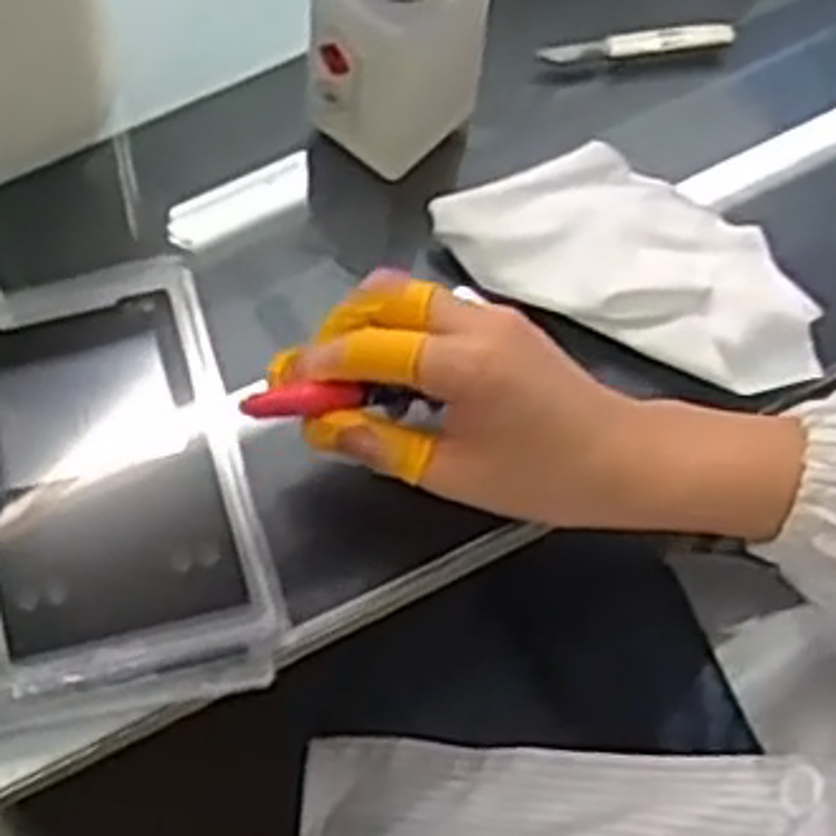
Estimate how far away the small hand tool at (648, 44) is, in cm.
60.8
